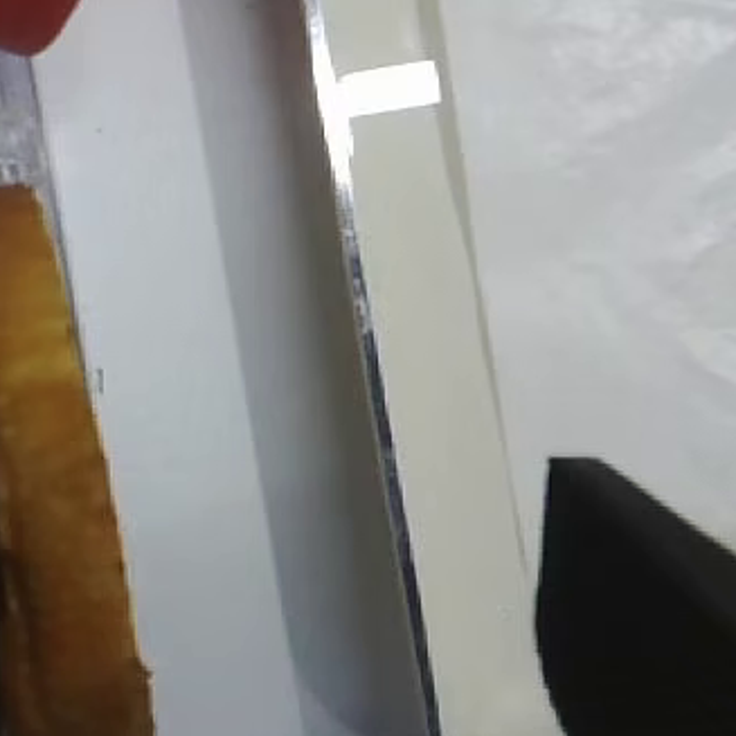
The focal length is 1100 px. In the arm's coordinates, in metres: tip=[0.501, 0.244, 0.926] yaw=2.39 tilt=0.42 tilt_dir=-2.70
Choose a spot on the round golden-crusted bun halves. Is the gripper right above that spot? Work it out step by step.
Round golden-crusted bun halves: at (30, 514)
Spot straight below the gripper: (161, 423)
Error right in the image ≈ -0.025 m
Error up in the image ≈ 0.003 m
Image right, in the arm's axes = (cos(yaw), sin(yaw)) = (cos(2.39), sin(2.39)) = (-0.731, 0.683)
Image up, in the arm's axes = (-sin(yaw), cos(yaw)) = (-0.683, -0.731)
Move = error right · image right + error up · image up = -0.025 · (-0.731, 0.683) + 0.003 · (-0.683, -0.731) = (0.016, -0.019) m
Goal = tip + move = (0.501, 0.244) + (0.016, -0.019) = (0.517, 0.225) m
Length of the move = √(0.016² + (-0.019)²) = 0.025 m
Lined up (within 0.02 m)? 0.025 ≥ 0.02, so no
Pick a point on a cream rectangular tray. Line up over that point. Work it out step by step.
Cream rectangular tray: at (392, 266)
Spot straight below the gripper: (161, 423)
Error right in the image ≈ 0.049 m
Error up in the image ≈ 0.034 m
Image right, in the arm's axes = (cos(yaw), sin(yaw)) = (cos(2.39), sin(2.39)) = (-0.731, 0.683)
Image up, in the arm's axes = (-sin(yaw), cos(yaw)) = (-0.683, -0.731)
Move = error right · image right + error up · image up = 0.049 · (-0.731, 0.683) + 0.034 · (-0.683, -0.731) = (-0.059, 0.009) m
Goal = tip + move = (0.501, 0.244) + (-0.059, 0.009) = (0.442, 0.253) m
Length of the move = √((-0.059)² + 0.009²) = 0.060 m
Lined up before the move (within 0.02 m)? 0.060 ≥ 0.02, so no
